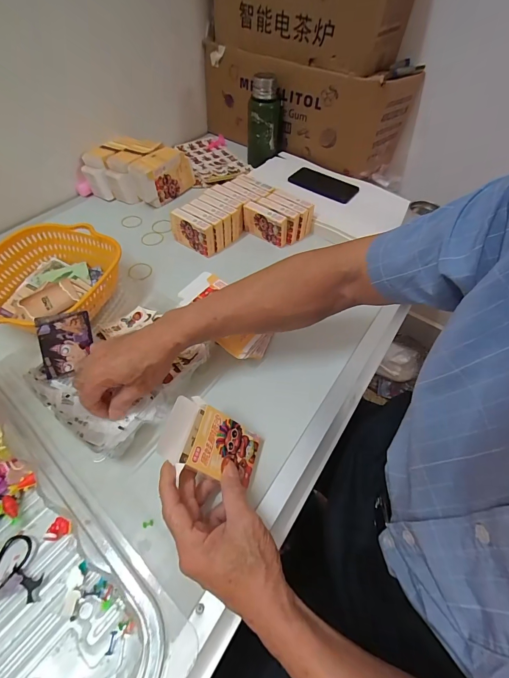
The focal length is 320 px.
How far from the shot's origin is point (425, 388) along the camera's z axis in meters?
0.290

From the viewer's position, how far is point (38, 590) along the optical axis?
34.4cm

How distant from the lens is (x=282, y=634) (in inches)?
11.19

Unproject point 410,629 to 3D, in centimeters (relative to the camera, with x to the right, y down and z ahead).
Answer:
(19.1, 35.2, 42.3)

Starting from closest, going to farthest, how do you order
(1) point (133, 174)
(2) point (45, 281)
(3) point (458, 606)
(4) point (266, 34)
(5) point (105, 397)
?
1. (3) point (458, 606)
2. (5) point (105, 397)
3. (2) point (45, 281)
4. (1) point (133, 174)
5. (4) point (266, 34)

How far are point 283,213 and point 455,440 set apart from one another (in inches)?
19.75

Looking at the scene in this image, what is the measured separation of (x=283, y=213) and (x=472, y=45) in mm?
812

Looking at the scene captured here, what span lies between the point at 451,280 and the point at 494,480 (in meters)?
0.149

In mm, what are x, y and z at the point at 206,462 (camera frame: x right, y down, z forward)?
(-51, 128, 355)

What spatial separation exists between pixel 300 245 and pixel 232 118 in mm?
613

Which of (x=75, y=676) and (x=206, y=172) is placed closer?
(x=75, y=676)

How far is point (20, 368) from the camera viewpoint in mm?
499

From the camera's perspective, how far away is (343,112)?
0.792m

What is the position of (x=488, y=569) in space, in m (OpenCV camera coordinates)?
(0.160, 0.155, 0.231)

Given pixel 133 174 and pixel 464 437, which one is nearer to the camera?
pixel 464 437

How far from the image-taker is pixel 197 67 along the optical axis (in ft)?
2.792

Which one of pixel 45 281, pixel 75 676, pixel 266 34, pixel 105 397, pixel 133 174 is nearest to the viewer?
pixel 75 676

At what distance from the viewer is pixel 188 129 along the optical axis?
1073 millimetres

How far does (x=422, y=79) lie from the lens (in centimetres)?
85.6

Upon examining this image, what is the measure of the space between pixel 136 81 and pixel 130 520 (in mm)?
1135

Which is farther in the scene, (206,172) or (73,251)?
(206,172)

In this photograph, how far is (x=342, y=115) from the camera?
798 mm

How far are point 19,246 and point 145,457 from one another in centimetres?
43.6
